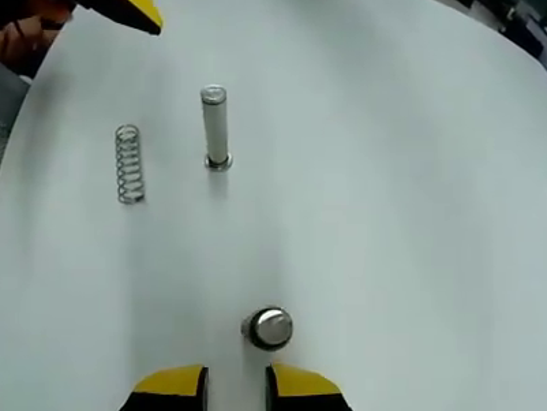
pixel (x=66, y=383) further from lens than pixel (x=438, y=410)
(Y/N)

N

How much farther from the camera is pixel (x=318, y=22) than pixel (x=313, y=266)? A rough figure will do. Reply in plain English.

Measured from the camera, pixel (x=318, y=22) sits behind pixel (x=313, y=266) by 12 centimeters.

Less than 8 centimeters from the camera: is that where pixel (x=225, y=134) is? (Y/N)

N

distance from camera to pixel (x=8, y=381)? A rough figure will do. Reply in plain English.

The range from the camera to pixel (x=8, y=381) is 9 centimeters.

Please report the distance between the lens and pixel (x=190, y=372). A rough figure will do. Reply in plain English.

In camera coordinates, pixel (x=190, y=372) has a depth of 9 centimeters.

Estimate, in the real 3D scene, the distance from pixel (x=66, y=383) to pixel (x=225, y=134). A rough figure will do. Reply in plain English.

In the real scene, pixel (x=66, y=383) and pixel (x=225, y=134) are separated by 16 centimeters, point to point.

